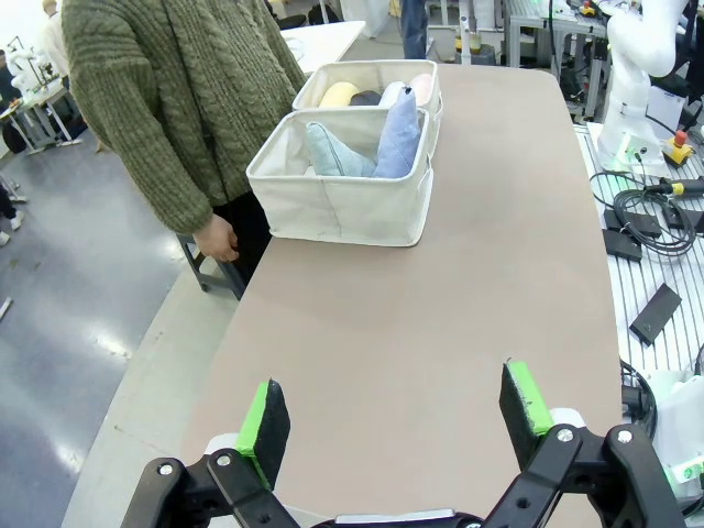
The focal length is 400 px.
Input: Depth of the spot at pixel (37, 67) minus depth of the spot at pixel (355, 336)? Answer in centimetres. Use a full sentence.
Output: The depth of the spot at pixel (37, 67) exceeds that of the spot at pixel (355, 336) by 240 cm.
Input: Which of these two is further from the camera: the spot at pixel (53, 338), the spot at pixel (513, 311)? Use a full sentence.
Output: Depth comparison of the spot at pixel (53, 338) and the spot at pixel (513, 311): the farther is the spot at pixel (53, 338).
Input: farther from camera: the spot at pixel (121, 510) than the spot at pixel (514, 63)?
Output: no
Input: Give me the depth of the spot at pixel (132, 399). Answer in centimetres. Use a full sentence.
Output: Judging by eye, the spot at pixel (132, 399) is 152 cm from the camera.
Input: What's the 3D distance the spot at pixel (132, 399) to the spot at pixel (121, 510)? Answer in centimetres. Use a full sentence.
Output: A string stretched from the spot at pixel (132, 399) to the spot at pixel (121, 510) would measure 51 cm.
